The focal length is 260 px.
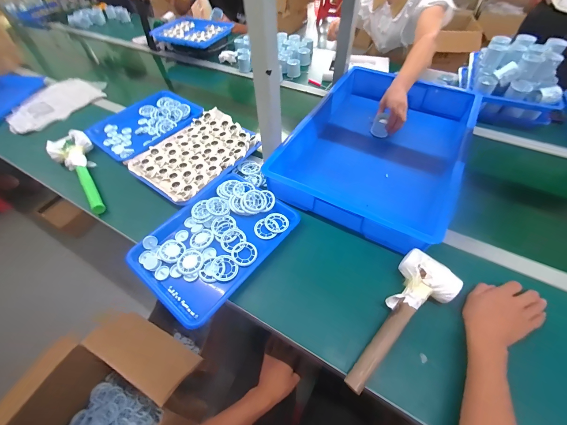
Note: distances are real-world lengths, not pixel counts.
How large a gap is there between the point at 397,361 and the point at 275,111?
567 mm

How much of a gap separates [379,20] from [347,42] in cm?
44.9

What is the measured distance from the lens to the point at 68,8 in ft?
5.532

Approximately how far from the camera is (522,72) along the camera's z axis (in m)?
0.785

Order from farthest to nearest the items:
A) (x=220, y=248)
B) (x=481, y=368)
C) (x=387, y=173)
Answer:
(x=387, y=173) → (x=220, y=248) → (x=481, y=368)

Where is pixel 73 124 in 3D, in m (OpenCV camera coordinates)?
(-0.824, -0.348, 1.003)

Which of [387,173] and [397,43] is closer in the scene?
[387,173]

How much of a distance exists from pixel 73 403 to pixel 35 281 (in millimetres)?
1197

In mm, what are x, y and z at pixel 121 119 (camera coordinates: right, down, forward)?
(-582, -333, 916)

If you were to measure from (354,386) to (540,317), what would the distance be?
35.9 cm

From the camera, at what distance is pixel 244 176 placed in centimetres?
73.3

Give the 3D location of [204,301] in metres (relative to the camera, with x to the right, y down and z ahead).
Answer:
(-0.161, 0.182, 0.530)

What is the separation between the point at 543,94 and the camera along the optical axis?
2.483ft

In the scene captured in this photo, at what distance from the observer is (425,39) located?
32.52 inches

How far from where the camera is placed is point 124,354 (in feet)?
2.640

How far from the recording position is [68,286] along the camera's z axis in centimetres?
174.9

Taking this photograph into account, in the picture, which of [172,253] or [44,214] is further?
[44,214]

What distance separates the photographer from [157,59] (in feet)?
4.316

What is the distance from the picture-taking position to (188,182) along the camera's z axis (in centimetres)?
68.8

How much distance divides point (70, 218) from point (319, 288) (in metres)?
1.665

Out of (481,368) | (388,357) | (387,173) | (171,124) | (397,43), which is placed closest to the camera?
(481,368)

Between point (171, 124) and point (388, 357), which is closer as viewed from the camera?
point (388, 357)

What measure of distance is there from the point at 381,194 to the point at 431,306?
298 millimetres
